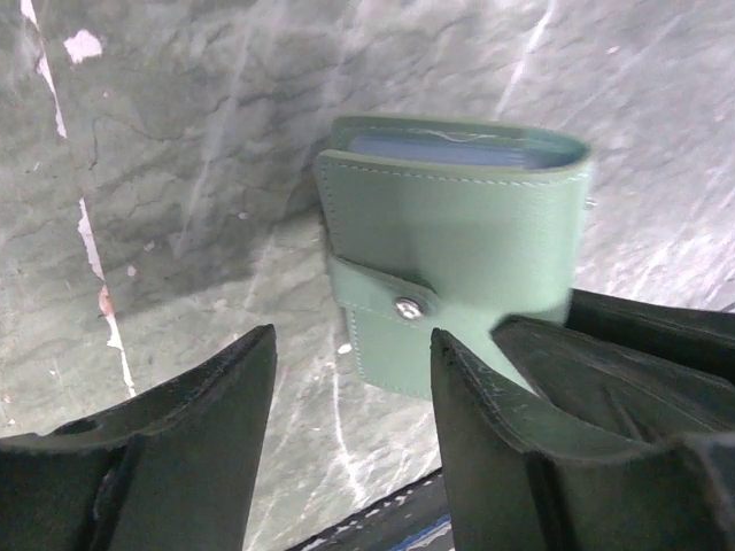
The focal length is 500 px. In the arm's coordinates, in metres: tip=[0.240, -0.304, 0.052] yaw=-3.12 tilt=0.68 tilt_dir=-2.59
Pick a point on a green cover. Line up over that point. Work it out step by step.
Green cover: pixel (456, 234)
Where the gripper would land: (289, 275)
Offset right in the image ≈ 0.030 m
Offset up in the image ≈ 0.029 m
Image right, in the arm's axes = (cos(yaw), sin(yaw)) = (cos(-3.12), sin(-3.12)) = (-1.000, -0.022)
Image up, in the arm's axes = (-sin(yaw), cos(yaw)) = (0.022, -1.000)
Move = offset right * image right + offset up * image up = 0.030 * (-1.000, -0.022) + 0.029 * (0.022, -1.000) = (-0.029, -0.030) m
New position = tip + move = (0.240, -0.304) + (-0.029, -0.030) = (0.211, -0.334) m
Length of the move = sqrt((-0.029)^2 + (-0.030)^2) = 0.042 m
Lined up before moving (within 0.02 m)? 0.042 >= 0.02, so no
